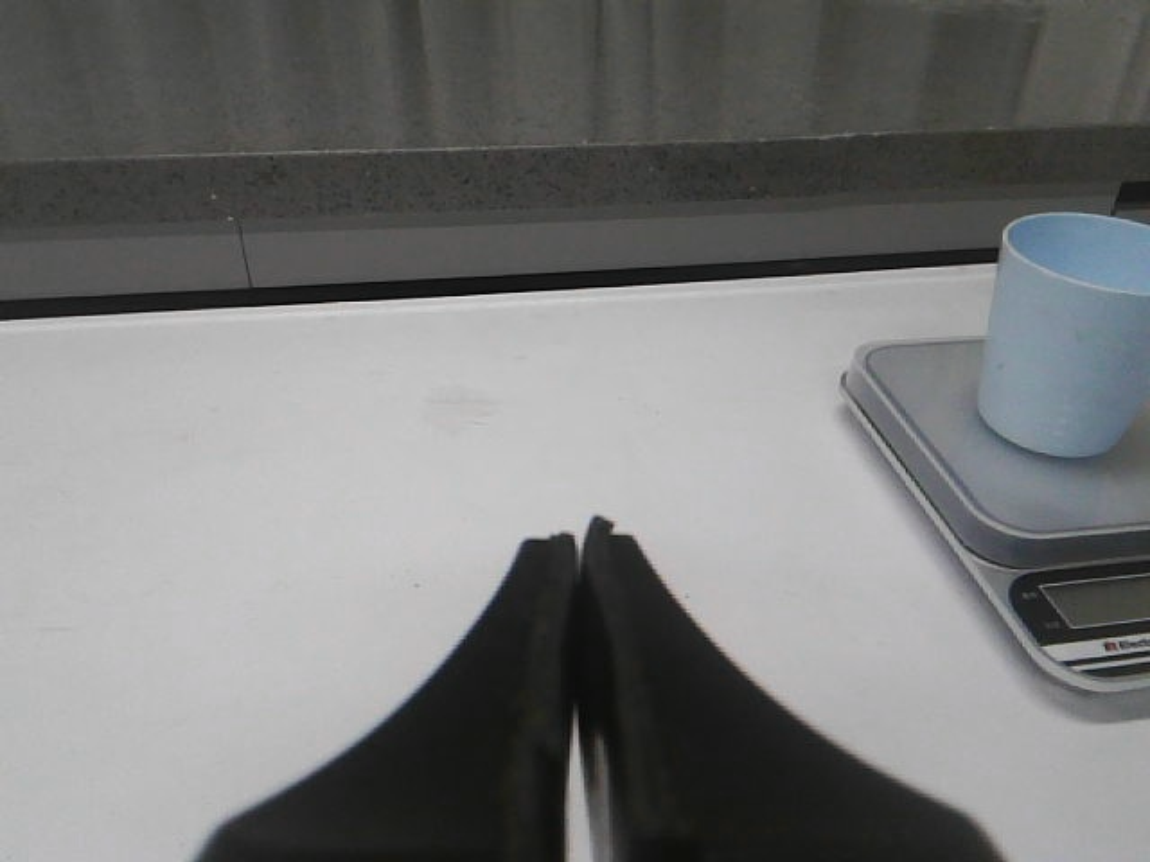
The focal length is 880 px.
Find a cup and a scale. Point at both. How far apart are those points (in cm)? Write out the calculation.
Cup: at (1064, 385), depth ~ 34.6 cm
Scale: at (1048, 530), depth ~ 33.4 cm
Difference in the image plane ~ 5.6 cm
Depth difference = 34.6 - 33.4 = 1.2 cm
Total distance = sqrt(difference in the image plane**2 + depth difference**2) = sqrt(5.6**2 + 1.2**2) = 5.7 cm
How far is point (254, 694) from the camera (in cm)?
30.8
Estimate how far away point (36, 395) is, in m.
0.46
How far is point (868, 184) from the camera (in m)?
0.56
